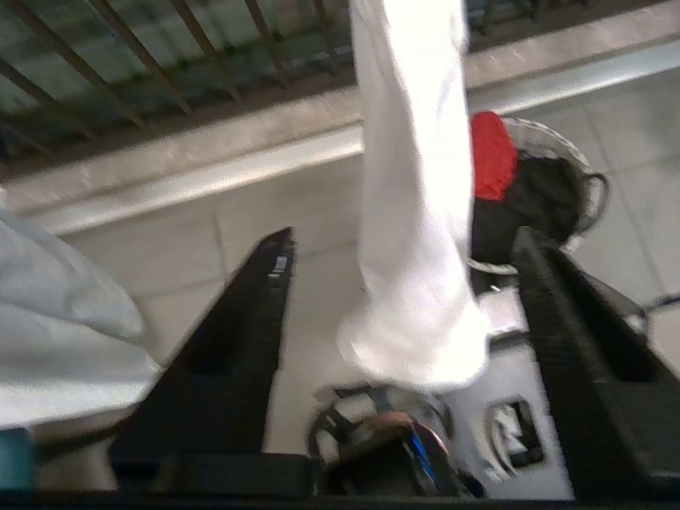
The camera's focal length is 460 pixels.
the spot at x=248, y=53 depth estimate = 108 centimeters
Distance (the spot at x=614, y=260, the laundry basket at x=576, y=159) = 39 centimeters
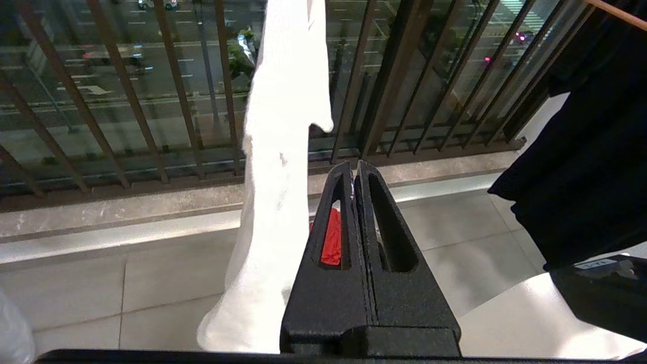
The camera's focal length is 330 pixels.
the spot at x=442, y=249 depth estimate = 150 centimeters
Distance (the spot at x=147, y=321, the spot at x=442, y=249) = 125 centimeters
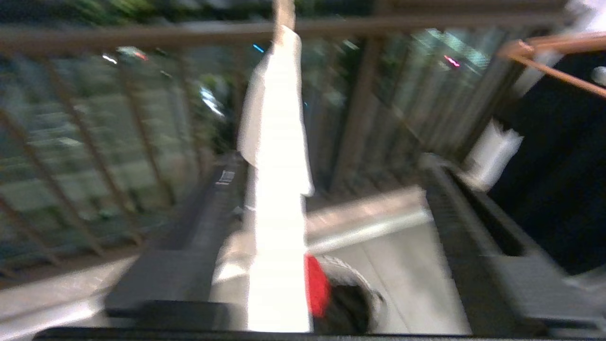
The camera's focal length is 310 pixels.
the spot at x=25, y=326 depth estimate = 108 centimeters
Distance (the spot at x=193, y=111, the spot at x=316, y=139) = 43 centimeters
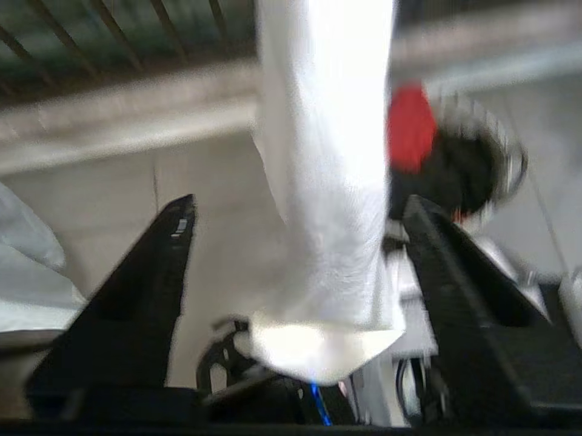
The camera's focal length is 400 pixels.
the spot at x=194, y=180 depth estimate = 133 centimeters
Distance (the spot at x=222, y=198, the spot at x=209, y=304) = 35 centimeters
